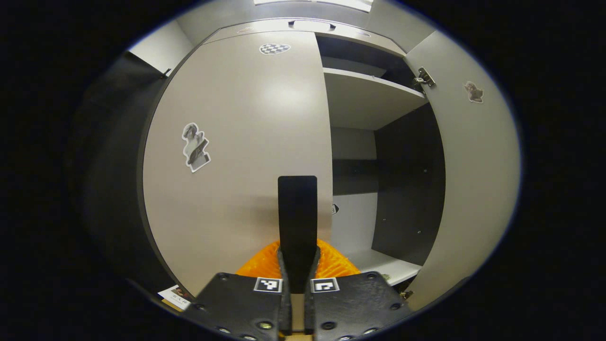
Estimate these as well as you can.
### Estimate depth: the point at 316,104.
14.5 centimetres.

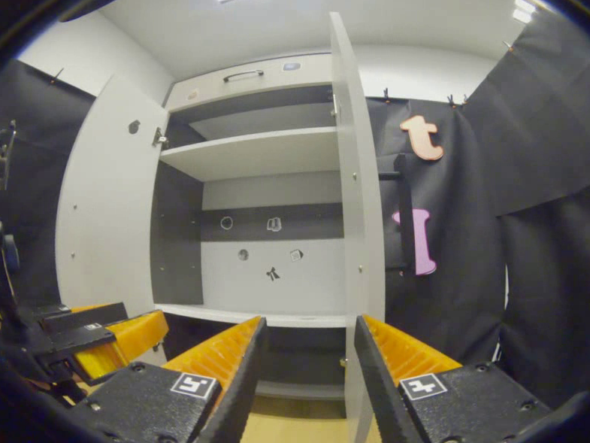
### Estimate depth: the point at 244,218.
79.2 centimetres.

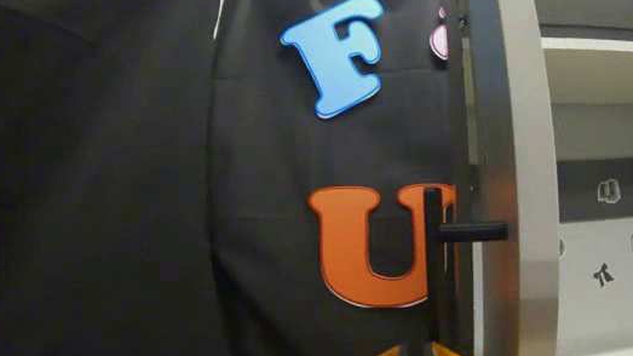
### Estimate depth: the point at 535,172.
11.6 centimetres.

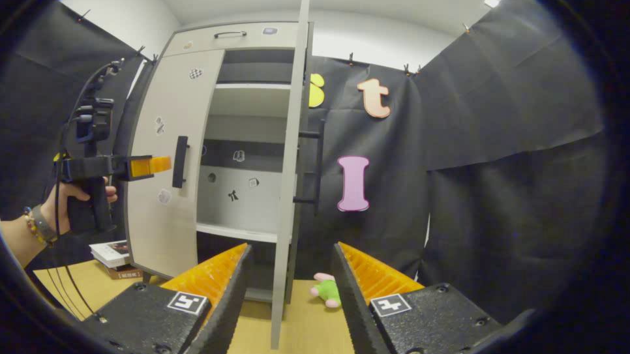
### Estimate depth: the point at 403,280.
9.2 centimetres.

